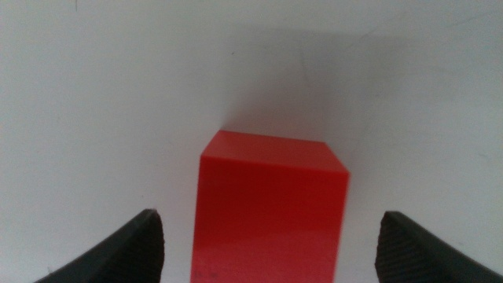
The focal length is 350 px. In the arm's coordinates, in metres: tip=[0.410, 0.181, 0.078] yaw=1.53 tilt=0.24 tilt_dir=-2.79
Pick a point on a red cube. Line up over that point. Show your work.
Red cube: pixel (269, 206)
Spot straight below the gripper: (271, 231)
Offset right in the picture ≈ -0.001 m
Offset up in the picture ≈ 0.009 m
Picture right, in the arm's axes = (cos(yaw), sin(yaw)) = (cos(1.53), sin(1.53)) = (0.041, 0.999)
Picture up, in the arm's axes = (-sin(yaw), cos(yaw)) = (-0.999, 0.041)
Move = offset right * picture right + offset up * picture up = -0.001 * (0.041, 0.999) + 0.009 * (-0.999, 0.041) = (-0.009, -0.001) m
Goal = tip + move = (0.410, 0.181) + (-0.009, -0.001) = (0.401, 0.180) m
Distance to move = sqrt((-0.009)^2 + (-0.001)^2) = 0.009 m
Lined up to begin with (within 0.02 m)? 0.009 < 0.02, so yes
